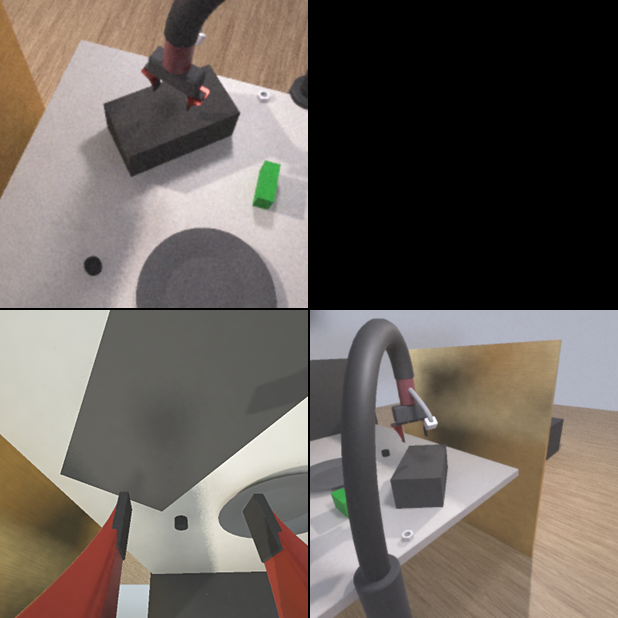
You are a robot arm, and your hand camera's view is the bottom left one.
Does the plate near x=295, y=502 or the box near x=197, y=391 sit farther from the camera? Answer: plate
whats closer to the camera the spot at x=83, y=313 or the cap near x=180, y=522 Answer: spot at x=83, y=313
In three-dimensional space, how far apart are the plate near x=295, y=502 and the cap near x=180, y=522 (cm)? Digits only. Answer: 25.9
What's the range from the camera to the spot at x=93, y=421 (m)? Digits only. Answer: 0.146
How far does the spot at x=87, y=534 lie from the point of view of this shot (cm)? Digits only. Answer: 76.1
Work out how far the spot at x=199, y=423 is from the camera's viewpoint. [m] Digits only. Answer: 0.140
